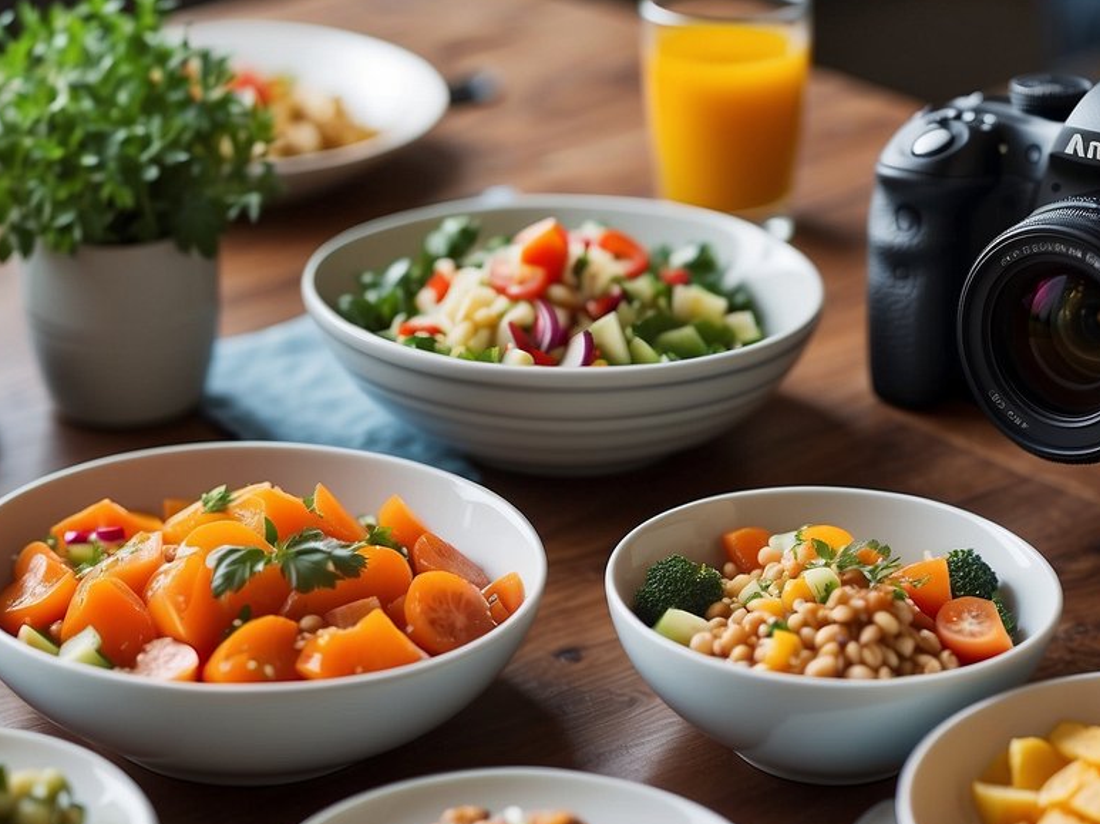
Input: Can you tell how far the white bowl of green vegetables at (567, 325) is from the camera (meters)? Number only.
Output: 1.045
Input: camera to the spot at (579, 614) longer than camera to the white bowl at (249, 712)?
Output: Yes
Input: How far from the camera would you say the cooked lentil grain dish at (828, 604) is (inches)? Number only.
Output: 33.8
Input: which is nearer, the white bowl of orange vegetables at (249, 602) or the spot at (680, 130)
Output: white bowl of orange vegetables at (249, 602)
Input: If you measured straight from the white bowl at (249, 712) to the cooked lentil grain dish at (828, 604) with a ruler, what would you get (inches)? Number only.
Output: 7.4
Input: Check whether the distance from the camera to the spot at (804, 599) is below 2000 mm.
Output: Yes
